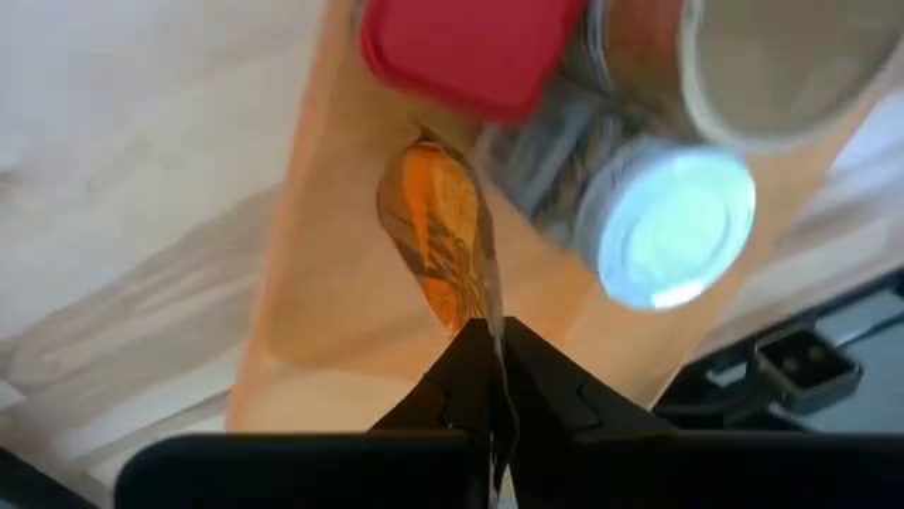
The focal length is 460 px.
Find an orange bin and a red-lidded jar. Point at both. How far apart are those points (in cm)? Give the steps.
Orange bin: at (318, 289), depth ≈ 22.3 cm
Red-lidded jar: at (466, 51), depth ≈ 10.7 cm
Offset across the image ≈ 9.4 cm
Depth offset = 22.3 - 10.7 = 11.6 cm
Distance = √(offset across the image² + depth offset²) = √(9.4² + 11.6²) = 14.9 cm
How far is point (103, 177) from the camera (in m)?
0.176
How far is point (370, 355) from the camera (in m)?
0.251
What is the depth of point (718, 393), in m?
0.312
